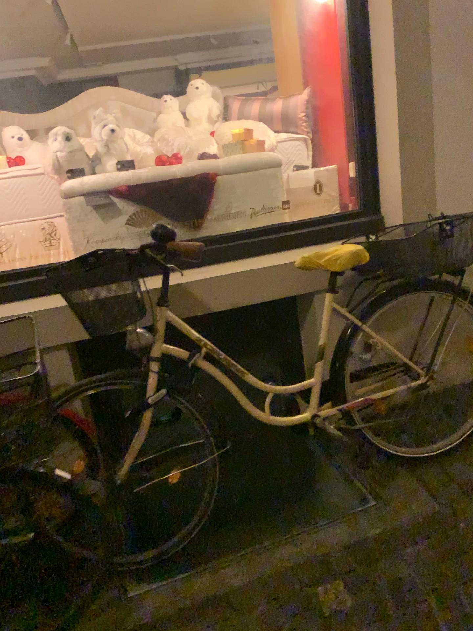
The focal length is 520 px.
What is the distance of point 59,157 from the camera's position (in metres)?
2.07

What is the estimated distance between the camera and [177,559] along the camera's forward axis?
1840 millimetres

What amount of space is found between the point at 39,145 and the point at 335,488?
70.3 inches

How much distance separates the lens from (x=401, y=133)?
2135mm

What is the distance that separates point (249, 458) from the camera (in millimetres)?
2273

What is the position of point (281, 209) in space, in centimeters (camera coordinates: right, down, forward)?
(21, -46, 243)

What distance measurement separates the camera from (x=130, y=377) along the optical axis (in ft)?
6.03

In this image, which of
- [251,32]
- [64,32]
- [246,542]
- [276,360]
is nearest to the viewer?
[246,542]

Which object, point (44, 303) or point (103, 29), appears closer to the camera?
point (44, 303)

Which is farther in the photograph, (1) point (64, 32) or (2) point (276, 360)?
(2) point (276, 360)

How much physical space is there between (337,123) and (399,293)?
36.6 inches

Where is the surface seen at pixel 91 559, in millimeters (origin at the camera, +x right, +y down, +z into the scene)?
(-514, 895, 1867)

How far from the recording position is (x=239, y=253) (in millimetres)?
2248

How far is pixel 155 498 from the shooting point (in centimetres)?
186

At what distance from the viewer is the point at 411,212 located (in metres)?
2.26

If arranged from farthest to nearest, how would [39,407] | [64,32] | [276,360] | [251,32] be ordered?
[276,360], [251,32], [64,32], [39,407]

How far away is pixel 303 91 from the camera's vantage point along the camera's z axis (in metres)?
2.36

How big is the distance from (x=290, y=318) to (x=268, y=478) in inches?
27.5

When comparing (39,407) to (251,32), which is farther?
(251,32)

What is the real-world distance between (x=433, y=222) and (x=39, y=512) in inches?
61.4

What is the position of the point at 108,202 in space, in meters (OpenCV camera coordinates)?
(-0.53, -0.44, 2.18)

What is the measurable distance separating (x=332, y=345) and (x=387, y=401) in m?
0.37

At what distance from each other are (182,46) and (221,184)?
572 mm
